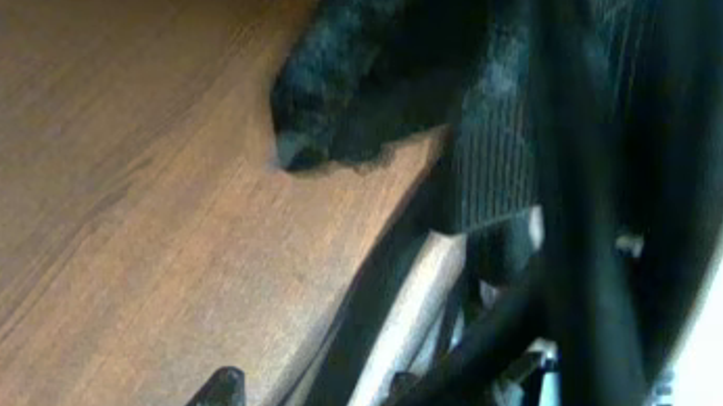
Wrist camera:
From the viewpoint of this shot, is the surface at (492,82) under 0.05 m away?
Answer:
no
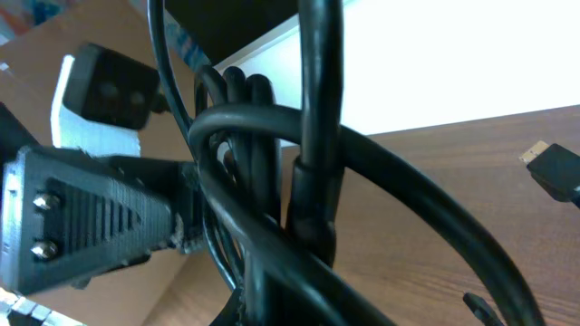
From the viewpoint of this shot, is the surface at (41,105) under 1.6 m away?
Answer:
yes
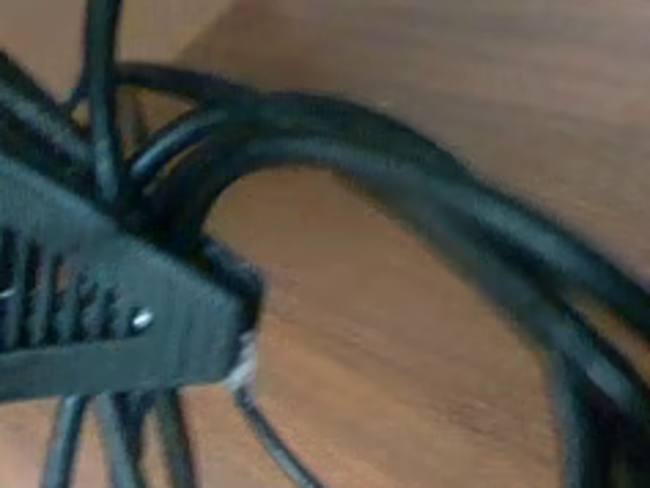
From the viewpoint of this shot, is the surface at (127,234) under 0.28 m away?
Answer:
yes
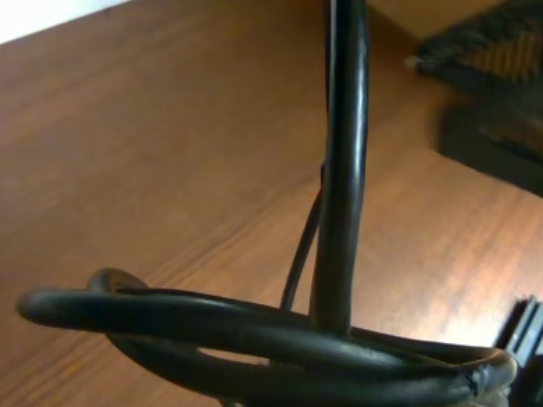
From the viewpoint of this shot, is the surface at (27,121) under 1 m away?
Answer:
yes
